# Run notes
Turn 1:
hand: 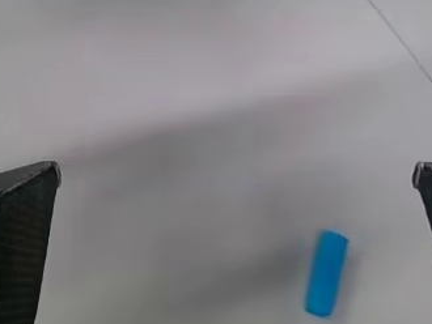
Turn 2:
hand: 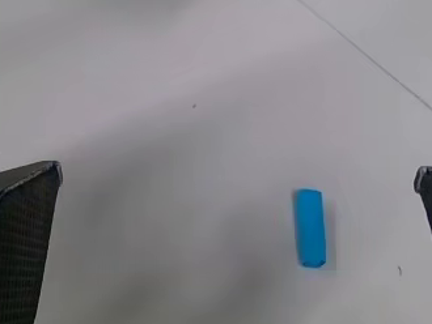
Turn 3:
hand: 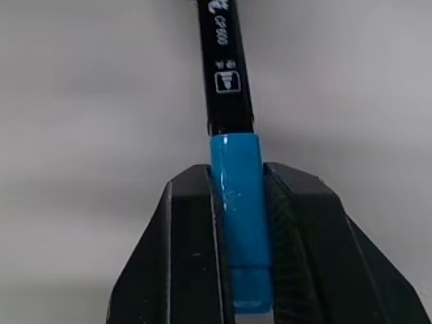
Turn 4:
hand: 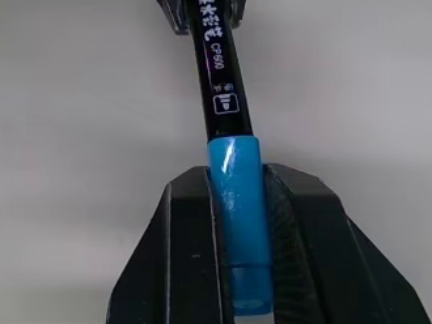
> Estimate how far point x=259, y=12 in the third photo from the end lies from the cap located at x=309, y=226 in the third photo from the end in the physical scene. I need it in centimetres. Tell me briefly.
Somewhere around 15.9 centimeters.
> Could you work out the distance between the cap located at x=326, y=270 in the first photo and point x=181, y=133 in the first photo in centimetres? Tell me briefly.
Looks like 8.4 centimeters.
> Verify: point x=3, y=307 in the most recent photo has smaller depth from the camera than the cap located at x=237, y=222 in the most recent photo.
No
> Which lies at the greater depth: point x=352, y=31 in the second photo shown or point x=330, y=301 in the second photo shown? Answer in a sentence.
Point x=352, y=31 in the second photo shown lies farther out.
